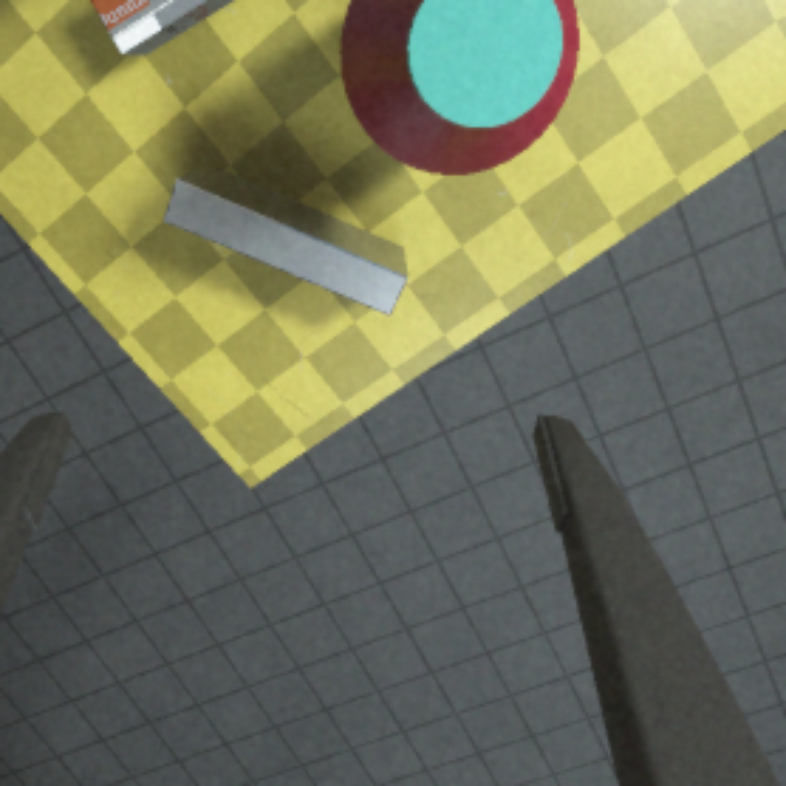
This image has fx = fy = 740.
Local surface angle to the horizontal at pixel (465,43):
0 deg
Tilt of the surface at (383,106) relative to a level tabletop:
62 deg
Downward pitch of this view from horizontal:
66 deg
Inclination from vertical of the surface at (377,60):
28 deg
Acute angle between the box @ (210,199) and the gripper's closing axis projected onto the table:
23 deg
